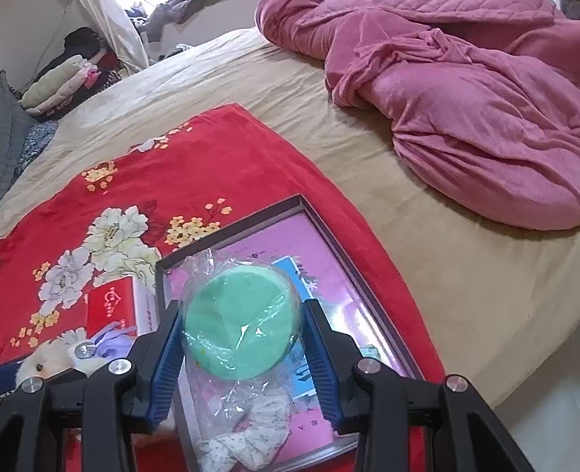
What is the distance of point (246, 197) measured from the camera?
1.586 feet

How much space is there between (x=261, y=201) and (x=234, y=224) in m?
0.078

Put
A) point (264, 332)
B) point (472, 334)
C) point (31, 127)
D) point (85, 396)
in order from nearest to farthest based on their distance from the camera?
point (85, 396), point (264, 332), point (472, 334), point (31, 127)

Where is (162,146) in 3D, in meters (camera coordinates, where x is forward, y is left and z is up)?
(0.647, 0.292, 0.210)

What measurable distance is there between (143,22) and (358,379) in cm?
311.8

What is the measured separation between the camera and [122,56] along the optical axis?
6.075 feet

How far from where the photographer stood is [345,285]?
341 mm

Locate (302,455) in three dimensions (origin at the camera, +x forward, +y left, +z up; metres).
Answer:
(0.227, -0.019, -0.199)

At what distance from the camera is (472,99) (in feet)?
1.068

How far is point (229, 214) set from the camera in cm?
46.7

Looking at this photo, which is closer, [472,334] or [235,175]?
[472,334]

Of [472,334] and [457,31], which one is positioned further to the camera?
[457,31]

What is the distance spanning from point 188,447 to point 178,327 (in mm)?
219

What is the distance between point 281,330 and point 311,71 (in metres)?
0.862

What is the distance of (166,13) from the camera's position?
206.7cm

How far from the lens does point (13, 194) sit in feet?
2.681

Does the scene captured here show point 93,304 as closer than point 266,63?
Yes

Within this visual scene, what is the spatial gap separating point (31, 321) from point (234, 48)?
1.329 m

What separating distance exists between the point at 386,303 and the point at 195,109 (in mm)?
751

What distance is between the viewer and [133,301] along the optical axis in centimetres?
29.6

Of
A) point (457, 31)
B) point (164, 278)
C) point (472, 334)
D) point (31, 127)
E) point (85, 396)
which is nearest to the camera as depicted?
point (85, 396)

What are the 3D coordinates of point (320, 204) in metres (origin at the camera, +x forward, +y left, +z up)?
(0.424, -0.043, 0.043)

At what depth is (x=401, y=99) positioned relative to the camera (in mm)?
398
